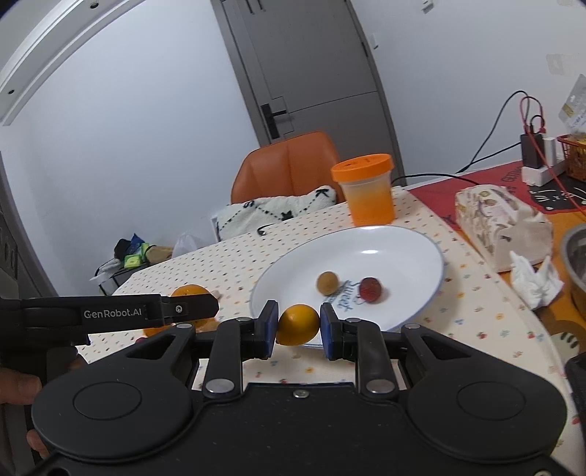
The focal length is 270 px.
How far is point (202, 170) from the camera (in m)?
1.713
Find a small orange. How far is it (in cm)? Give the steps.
Pixel: (297, 328)
Edges: (297, 304), (297, 345)
Apparent size = 345 - 304 = 41 px
Actual size ~ 1.9 cm
Distance = focal length * actual size / apparent size = 270 * 1.9 / 41 = 12.5 cm
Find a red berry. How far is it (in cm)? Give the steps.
Pixel: (369, 290)
Edges: (370, 277), (370, 302)
Apparent size = 302 - 277 = 25 px
Actual size ~ 2.6 cm
Distance = focal length * actual size / apparent size = 270 * 2.6 / 25 = 28.1 cm
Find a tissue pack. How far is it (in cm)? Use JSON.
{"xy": [499, 223], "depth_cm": 22.6}
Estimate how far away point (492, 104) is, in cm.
66.2
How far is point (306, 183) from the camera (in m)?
0.995
